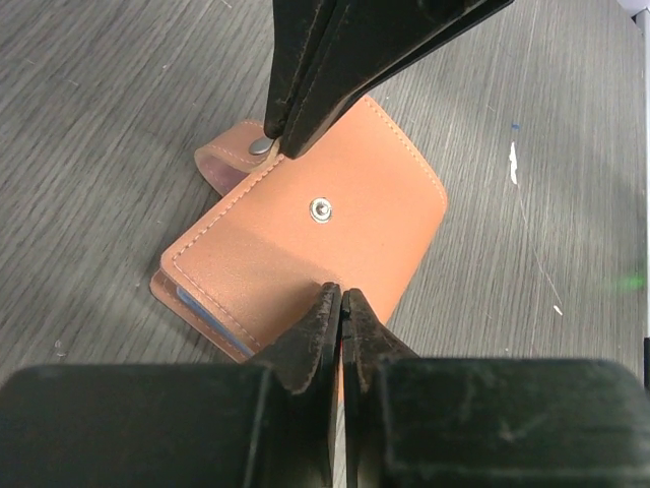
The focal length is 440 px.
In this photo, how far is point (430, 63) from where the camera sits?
0.241 meters

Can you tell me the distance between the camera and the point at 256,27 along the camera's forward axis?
0.613 feet

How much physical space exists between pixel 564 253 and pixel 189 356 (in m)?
0.230

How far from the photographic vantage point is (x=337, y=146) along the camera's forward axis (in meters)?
0.165

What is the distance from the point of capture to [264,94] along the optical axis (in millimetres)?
181

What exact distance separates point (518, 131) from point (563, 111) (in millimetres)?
66

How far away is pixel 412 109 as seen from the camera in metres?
0.225

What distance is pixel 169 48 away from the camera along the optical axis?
0.540 ft

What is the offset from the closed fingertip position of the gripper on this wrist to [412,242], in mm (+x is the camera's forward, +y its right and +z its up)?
(27, 31, 19)

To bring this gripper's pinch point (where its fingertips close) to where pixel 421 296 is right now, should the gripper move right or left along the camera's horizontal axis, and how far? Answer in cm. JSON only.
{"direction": "right", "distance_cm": 3.9}

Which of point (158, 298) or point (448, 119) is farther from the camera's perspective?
point (448, 119)

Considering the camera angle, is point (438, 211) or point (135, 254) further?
point (438, 211)

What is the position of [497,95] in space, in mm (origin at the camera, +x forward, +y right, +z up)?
(268, 107, 93)

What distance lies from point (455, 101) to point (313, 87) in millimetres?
170

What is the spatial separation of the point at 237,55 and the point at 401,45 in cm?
12.1

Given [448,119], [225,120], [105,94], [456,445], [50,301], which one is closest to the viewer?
[456,445]

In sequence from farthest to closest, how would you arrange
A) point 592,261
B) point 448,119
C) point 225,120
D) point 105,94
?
point 592,261
point 448,119
point 225,120
point 105,94

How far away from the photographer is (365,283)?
0.159 m

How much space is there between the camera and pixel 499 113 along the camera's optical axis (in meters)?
0.264

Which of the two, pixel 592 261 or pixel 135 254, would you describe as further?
pixel 592 261

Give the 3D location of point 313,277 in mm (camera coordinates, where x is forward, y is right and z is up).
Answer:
(149, -4, -11)

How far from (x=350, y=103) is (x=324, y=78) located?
0.042 feet

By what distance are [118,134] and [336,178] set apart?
7.5cm

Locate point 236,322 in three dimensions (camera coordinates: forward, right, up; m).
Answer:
(0.132, -0.026, -0.023)

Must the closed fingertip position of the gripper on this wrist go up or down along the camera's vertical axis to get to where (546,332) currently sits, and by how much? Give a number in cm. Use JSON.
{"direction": "down", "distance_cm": 3.1}

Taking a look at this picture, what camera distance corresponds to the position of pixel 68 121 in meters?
0.141

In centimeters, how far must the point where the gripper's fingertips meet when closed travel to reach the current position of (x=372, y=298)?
1.7
